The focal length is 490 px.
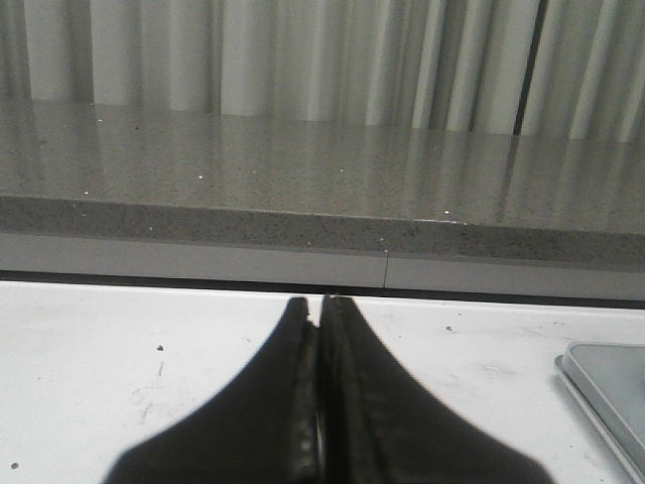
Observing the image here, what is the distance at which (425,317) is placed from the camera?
0.523m

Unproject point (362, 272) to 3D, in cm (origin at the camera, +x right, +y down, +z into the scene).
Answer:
(4.4, 6.0, 55.6)

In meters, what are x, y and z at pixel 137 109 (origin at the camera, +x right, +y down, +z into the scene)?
(-0.396, -0.235, 1.060)

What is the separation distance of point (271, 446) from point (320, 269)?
0.491m

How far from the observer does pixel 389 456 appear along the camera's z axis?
0.197 feet

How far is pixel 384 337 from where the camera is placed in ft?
1.582

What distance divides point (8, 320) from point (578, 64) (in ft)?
3.819

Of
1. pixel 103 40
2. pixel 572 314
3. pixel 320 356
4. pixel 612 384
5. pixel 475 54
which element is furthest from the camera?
pixel 475 54

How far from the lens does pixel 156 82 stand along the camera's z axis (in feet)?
3.521

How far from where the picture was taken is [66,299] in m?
0.504

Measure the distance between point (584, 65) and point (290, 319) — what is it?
1208 millimetres

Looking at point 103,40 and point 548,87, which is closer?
point 103,40

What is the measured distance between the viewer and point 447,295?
571 mm

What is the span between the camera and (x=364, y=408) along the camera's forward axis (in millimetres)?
73

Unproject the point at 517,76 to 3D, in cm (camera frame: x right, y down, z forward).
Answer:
(42.9, -31.7, 110.0)

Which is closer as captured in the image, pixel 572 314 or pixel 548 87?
pixel 572 314

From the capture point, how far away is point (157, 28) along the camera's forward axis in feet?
3.387

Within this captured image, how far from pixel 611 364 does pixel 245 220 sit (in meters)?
0.355

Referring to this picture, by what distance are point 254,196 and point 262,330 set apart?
6.25 inches

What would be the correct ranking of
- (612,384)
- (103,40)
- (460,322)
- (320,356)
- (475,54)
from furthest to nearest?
(475,54) → (103,40) → (460,322) → (612,384) → (320,356)

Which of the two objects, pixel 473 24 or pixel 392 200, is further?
pixel 473 24

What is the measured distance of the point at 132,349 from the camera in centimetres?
43.5

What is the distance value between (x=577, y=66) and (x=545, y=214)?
0.703 m
